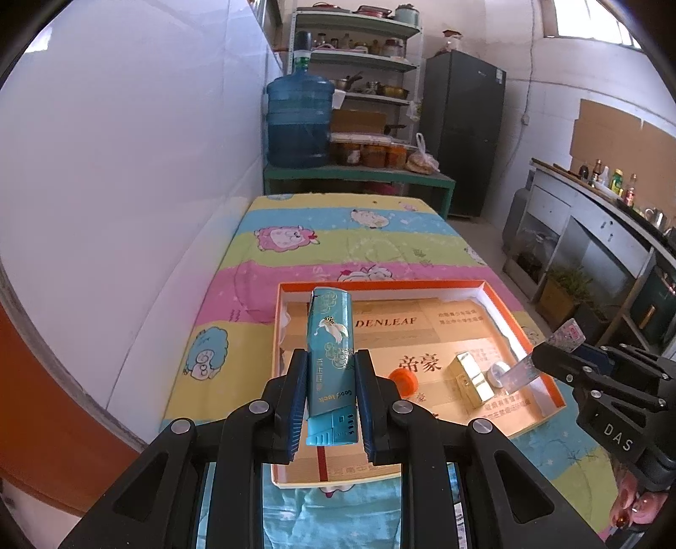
Operator: Give me the range from the camera to point (260,113). Round it. Tell me briefly.
Robot: It's roughly 74cm from the lens.
Operator: Could you check if the gold box at pixel (469,376) is closer to the camera than 40cm? (yes/no)
Robot: Yes
Operator: The gold box at pixel (469,376) from point (314,270), distance? Round it. Tell me briefly.
Robot: That's roughly 27cm.
Operator: Is the dark fridge at pixel (460,131) further back in the scene than point (468,472)? (yes/no)
Robot: Yes
Operator: Looking at this photo, what's the depth of point (216,300)? Round it. Tell me briefly.
Robot: About 33cm.
Operator: Depth to the orange-rimmed box at pixel (521,415), please. Round it. Tell me briefly.
Robot: Roughly 21cm.
Operator: Kindly provide the distance between the striped cartoon cloth at pixel (338,236) and the teal lighter at pixel (329,359). Round it. Tell me briefly.
Robot: It comes to 40cm.
Operator: Report the point-to-point distance between the orange-rimmed box at pixel (521,415) and the dark fridge at pixel (460,131). Round it. Tell me briefly.
Robot: Just about 211cm.
